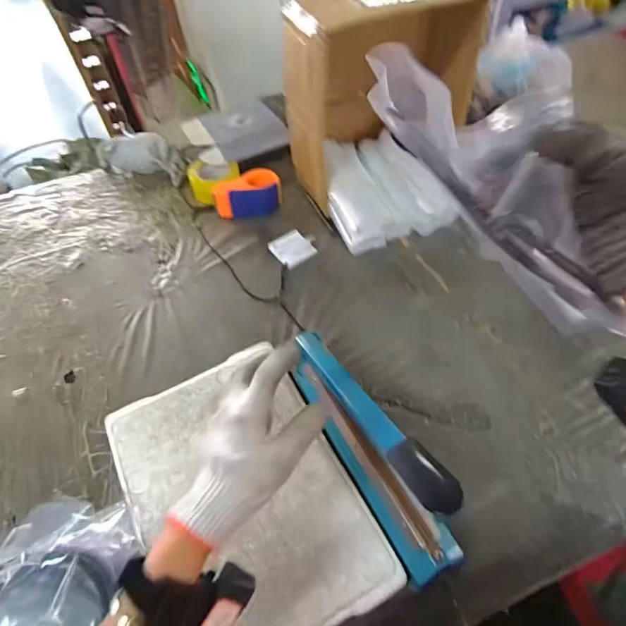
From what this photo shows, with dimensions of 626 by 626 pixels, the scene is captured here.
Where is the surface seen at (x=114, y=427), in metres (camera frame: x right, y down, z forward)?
(-0.304, 0.175, 0.678)

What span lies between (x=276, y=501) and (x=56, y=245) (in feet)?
2.587

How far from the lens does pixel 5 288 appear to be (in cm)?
94.6

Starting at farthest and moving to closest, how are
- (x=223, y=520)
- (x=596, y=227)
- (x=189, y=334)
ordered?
(x=189, y=334), (x=223, y=520), (x=596, y=227)

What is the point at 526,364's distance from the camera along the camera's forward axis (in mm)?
756

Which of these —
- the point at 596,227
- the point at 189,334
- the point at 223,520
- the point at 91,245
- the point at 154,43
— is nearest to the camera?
the point at 596,227

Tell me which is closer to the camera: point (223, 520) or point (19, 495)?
point (223, 520)

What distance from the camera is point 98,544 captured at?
57.4cm

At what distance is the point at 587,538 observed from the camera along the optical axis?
603mm

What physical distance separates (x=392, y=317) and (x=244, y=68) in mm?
1274

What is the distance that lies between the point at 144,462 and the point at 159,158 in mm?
785

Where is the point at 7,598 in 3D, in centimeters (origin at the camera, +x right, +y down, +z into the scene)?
(-36.3, 33.9, 52.6)

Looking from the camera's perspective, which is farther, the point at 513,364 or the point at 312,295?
the point at 312,295

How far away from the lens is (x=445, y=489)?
0.441m

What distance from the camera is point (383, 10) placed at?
2.379 feet

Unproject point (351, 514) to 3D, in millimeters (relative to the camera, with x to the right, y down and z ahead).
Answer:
(51, 267, 588)

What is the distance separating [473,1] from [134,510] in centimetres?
98.5

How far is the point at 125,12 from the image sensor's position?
3.897 feet

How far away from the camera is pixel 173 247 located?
98.6 cm

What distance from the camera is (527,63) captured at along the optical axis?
1107mm

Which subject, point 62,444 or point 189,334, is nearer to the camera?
point 62,444

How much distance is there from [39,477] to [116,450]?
0.166 m
